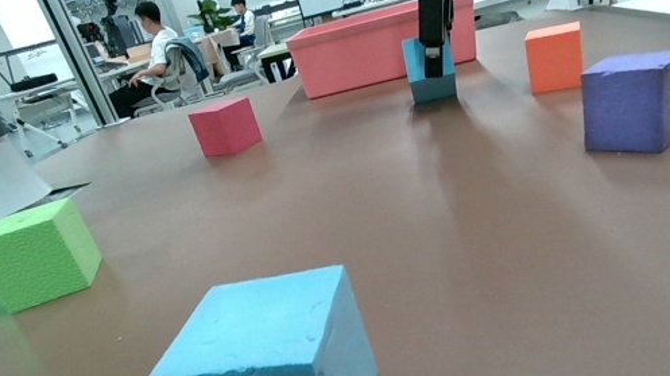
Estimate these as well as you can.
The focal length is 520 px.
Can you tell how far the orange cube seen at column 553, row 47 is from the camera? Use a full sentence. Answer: From the lens, the orange cube seen at column 553, row 47 is about 58.9 centimeters away.
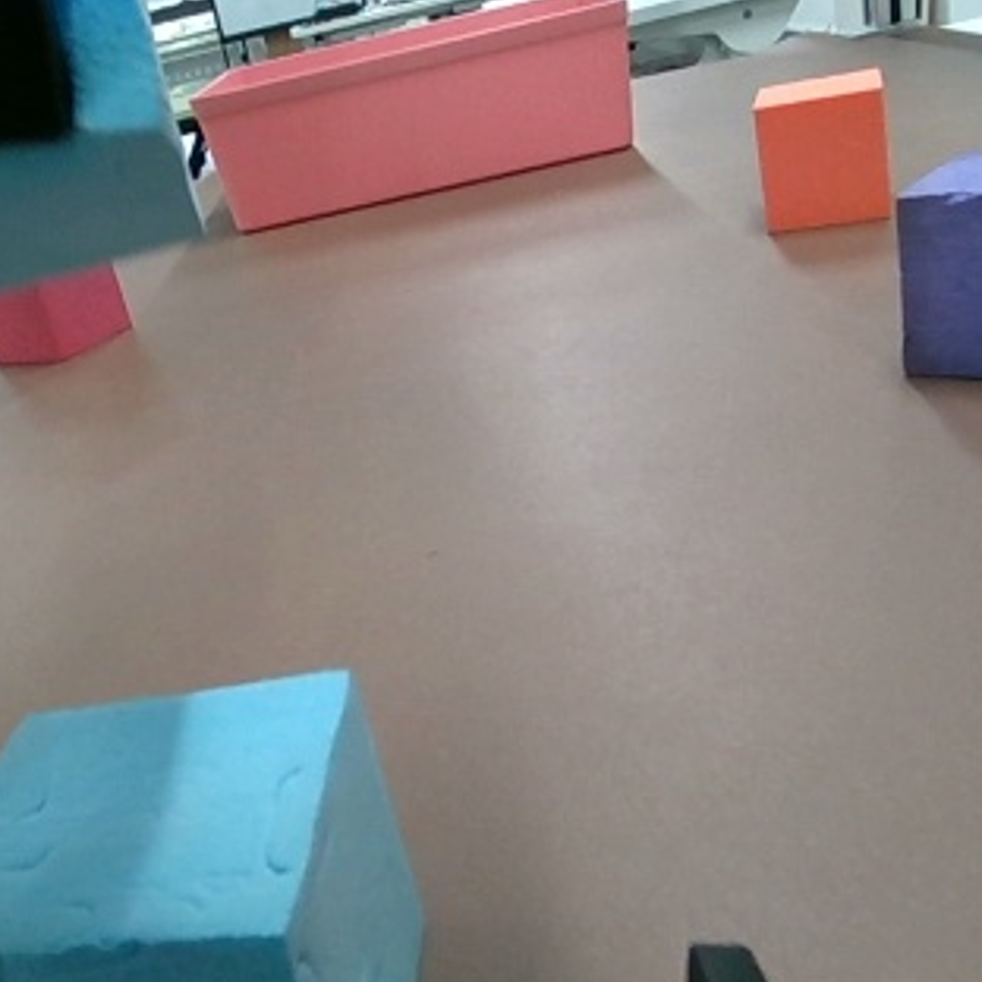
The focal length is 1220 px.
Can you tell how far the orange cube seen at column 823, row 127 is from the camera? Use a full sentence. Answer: From the lens, the orange cube seen at column 823, row 127 is about 58.7 centimeters away.
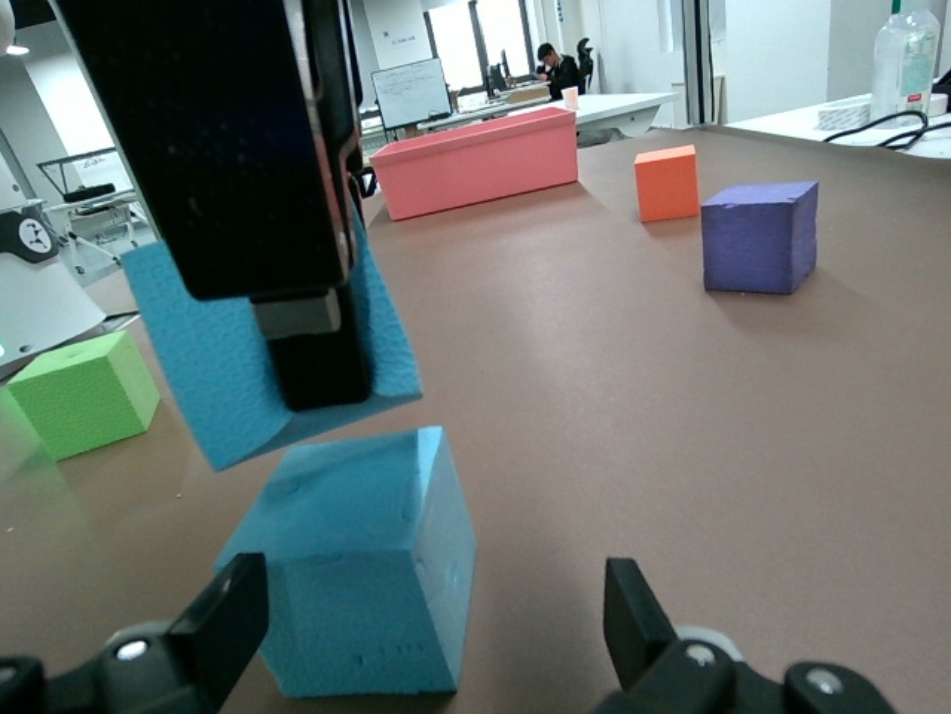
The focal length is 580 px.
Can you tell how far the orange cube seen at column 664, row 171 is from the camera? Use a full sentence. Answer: From the lens, the orange cube seen at column 664, row 171 is about 58.9 centimeters away.
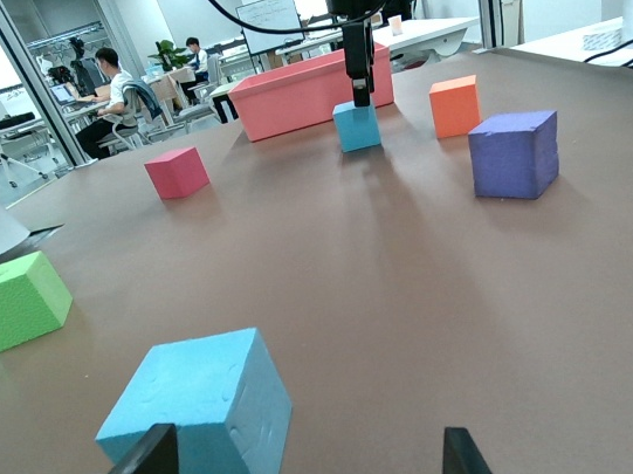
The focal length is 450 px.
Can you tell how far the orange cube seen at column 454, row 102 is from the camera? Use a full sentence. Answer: From the lens, the orange cube seen at column 454, row 102 is about 59.9 centimeters away.
